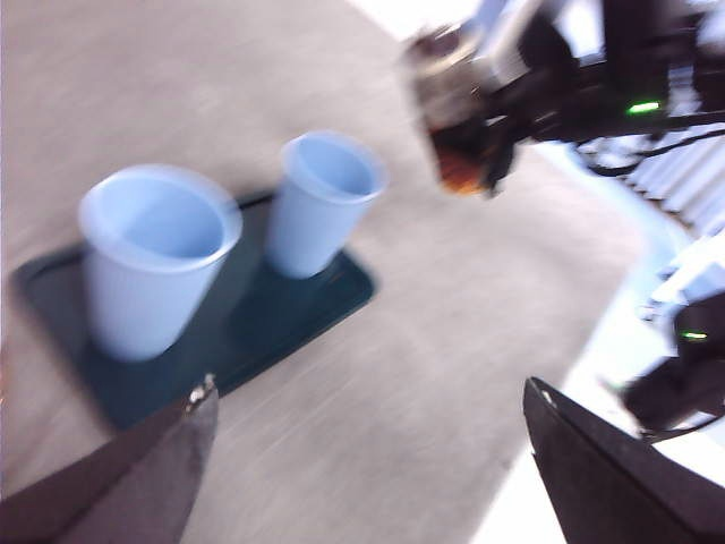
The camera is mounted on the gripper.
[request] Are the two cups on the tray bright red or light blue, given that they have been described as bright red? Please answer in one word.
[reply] Blue.
[request] Camera-to-dark tray at (329,300) range?
[reply] ~19.2 in.
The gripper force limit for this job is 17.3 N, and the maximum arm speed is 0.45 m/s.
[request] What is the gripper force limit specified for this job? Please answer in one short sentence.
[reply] The gripper force limit is 17.3 N.
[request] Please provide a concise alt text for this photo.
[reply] Two light blue cups stand on a dark tray while a robotic gripper holds an object nearby.
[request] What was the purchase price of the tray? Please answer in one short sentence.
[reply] The price of the tray cannot be determined from the photo.
